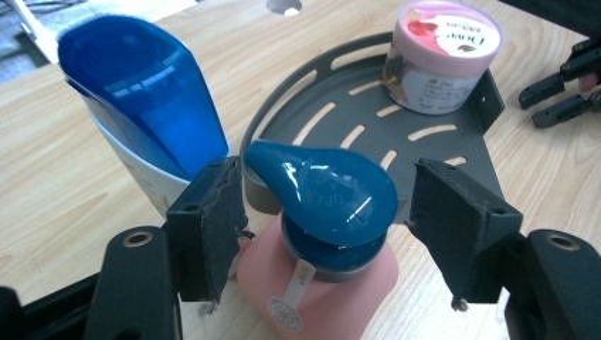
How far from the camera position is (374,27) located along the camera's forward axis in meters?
0.405

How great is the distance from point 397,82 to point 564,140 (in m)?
0.178

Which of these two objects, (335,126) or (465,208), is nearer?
(465,208)

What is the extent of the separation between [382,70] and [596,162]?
0.225 m

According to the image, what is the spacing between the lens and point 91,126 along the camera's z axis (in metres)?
0.288

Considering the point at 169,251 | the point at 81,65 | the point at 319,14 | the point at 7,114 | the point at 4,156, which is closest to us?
the point at 169,251

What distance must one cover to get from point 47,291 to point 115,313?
0.721 ft

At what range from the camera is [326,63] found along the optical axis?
314 millimetres

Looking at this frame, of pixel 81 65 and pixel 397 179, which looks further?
pixel 397 179

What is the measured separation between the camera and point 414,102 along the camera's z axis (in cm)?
30.6

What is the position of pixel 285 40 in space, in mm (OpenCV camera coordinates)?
(-19, -160, 378)

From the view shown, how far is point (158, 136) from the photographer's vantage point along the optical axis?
0.315ft

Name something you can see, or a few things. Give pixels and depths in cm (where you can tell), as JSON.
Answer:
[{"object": "pink plastic bottle", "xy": [322, 282]}, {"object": "dark corner tray", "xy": [454, 145], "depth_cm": 29.4}, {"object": "wooden tabletop", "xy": [64, 170], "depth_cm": 26.0}, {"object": "dark grey slotted corner shelf", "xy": [425, 131], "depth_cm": 30.3}]

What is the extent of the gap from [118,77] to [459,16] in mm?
312

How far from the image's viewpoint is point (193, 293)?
2.94 inches

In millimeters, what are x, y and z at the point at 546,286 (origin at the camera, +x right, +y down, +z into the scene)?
(44, 21, 55)

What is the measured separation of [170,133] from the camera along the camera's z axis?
3.88 inches

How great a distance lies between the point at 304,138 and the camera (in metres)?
0.290
